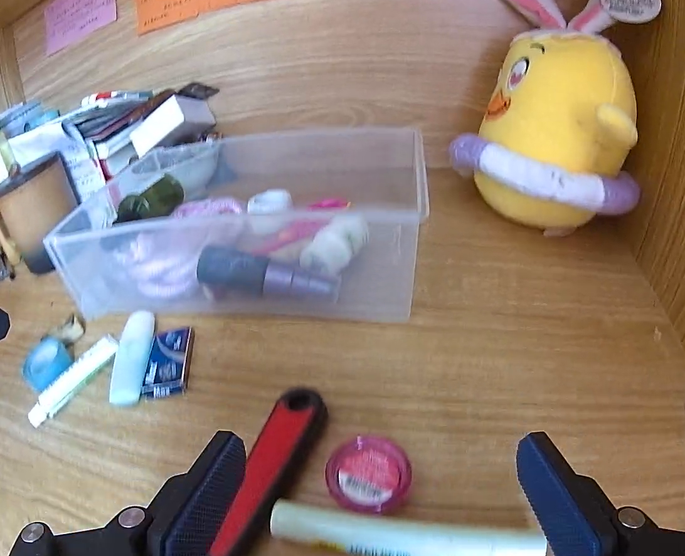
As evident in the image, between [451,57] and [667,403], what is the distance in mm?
360

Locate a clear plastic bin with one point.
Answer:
(387, 291)

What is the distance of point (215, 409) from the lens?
18.8 centimetres

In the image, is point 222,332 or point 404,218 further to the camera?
point 222,332

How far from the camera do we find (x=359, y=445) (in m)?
0.15

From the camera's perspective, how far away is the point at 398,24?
0.33 m

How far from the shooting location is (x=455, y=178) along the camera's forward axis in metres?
0.39

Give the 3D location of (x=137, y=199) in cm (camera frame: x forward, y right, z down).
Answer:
(28.6, -17.0, -7.0)

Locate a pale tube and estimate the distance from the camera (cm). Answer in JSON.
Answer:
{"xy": [406, 542], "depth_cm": 11.4}

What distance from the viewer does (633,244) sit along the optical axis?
0.27 metres

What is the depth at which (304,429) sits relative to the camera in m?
0.16

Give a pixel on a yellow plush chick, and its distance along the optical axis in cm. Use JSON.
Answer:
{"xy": [556, 128], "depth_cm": 22.2}

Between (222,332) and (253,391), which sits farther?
(222,332)

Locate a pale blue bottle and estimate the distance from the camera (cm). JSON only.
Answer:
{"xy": [131, 357], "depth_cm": 20.8}

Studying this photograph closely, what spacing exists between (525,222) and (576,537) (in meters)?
0.27

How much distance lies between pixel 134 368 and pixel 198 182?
211 mm

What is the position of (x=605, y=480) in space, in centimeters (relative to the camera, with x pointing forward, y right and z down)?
(12.9, 12.0, 8.9)

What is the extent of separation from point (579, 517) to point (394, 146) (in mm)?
300

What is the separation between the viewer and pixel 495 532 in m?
0.11

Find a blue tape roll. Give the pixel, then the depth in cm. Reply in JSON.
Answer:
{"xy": [45, 360], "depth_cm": 21.4}

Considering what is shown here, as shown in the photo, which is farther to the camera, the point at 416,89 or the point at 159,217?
the point at 416,89

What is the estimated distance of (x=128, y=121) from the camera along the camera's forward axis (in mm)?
368

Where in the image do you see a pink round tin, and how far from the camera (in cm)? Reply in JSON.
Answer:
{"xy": [368, 473], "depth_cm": 14.2}
